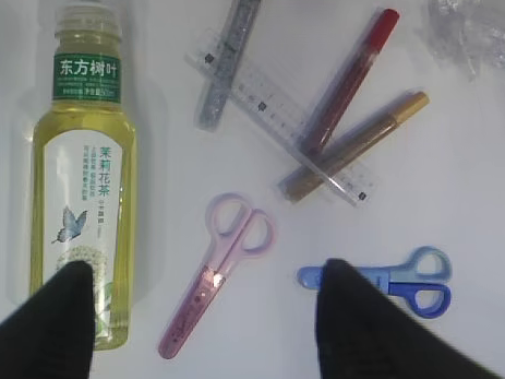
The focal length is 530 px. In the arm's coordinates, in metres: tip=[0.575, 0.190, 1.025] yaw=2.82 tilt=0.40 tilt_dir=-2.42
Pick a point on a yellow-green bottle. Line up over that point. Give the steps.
Yellow-green bottle: pixel (83, 211)
Spot straight below the gripper: (131, 206)
Gap right in the image ≈ -0.027 m
Gap up in the image ≈ -0.001 m
Image right, in the arm's axes = (cos(yaw), sin(yaw)) = (cos(2.82), sin(2.82)) = (-0.949, 0.316)
Image up, in the arm's axes = (-sin(yaw), cos(yaw)) = (-0.316, -0.949)
Move = gap right · image right + gap up · image up = -0.027 · (-0.949, 0.316) + (-0.001) · (-0.316, -0.949) = (0.026, -0.008) m
Goal = tip + move = (0.575, 0.190) + (0.026, -0.008) = (0.601, 0.182) m
Distance to move = √(0.026² + (-0.008)²) = 0.027 m
Lined up to begin with (within 0.02 m)? 0.027 ≥ 0.02, so no
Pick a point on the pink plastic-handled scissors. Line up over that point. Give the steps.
Pink plastic-handled scissors: pixel (229, 249)
Spot straight below the gripper: (131, 206)
Gap right in the image ≈ 0.075 m
Gap up in the image ≈ -0.038 m
Image right, in the arm's axes = (cos(yaw), sin(yaw)) = (cos(2.82), sin(2.82)) = (-0.949, 0.316)
Image up, in the arm's axes = (-sin(yaw), cos(yaw)) = (-0.316, -0.949)
Move = gap right · image right + gap up · image up = 0.075 · (-0.949, 0.316) + (-0.038) · (-0.316, -0.949) = (-0.059, 0.060) m
Goal = tip + move = (0.575, 0.190) + (-0.059, 0.060) = (0.516, 0.250) m
Distance to move = √((-0.059)² + 0.060²) = 0.084 m
Lined up to begin with (within 0.02 m)? 0.084 ≥ 0.02, so no
